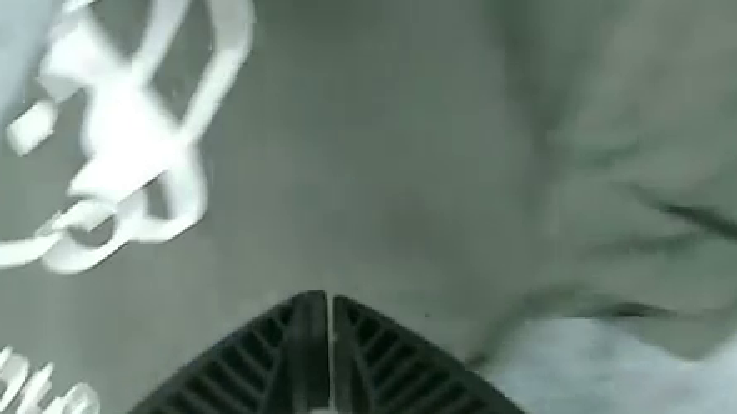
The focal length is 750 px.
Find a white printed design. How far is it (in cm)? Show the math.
Position in the image: (120, 132)
Opposite edges: (49, 45), (208, 125)
Size in pixels = √((208 - 49)² + (125 - 45)²) = 178 px
True size ≈ 5.2 cm
Depth = focal length · true size / size in pixels = 750 · 5.2 / 178 = 21.9 cm
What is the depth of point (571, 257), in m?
0.21
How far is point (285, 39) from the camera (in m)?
0.21
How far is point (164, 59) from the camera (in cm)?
21.6
